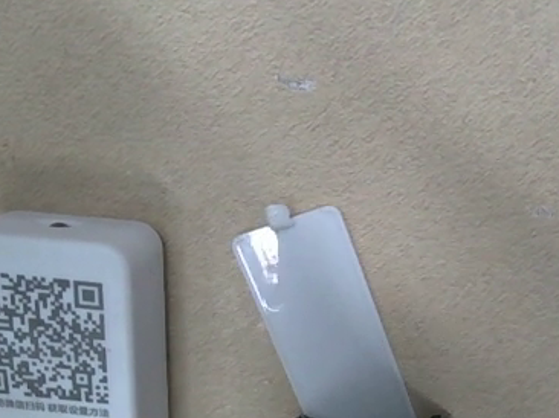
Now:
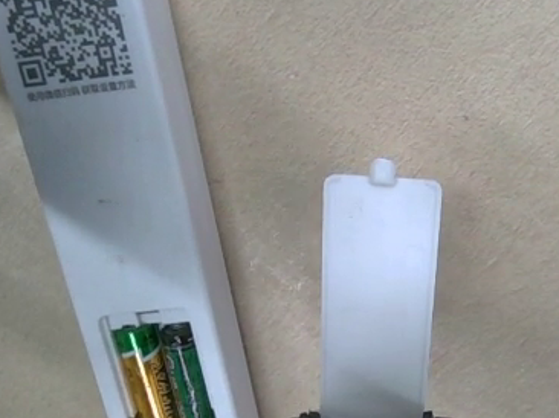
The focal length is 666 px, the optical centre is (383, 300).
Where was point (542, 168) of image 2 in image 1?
out of view
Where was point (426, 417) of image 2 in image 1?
on the gripper
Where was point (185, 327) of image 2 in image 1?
out of view
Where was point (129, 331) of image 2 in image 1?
out of view
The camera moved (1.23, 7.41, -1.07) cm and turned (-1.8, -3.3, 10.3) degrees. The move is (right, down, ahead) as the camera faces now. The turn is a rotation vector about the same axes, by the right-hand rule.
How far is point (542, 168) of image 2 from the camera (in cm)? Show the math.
In image 1: out of view, so can't triangulate
Estimated depth ≈ 17.0 cm
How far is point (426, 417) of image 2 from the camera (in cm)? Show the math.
In image 1: it moves with the camera, so can't triangulate
Estimated depth ≈ 14.3 cm
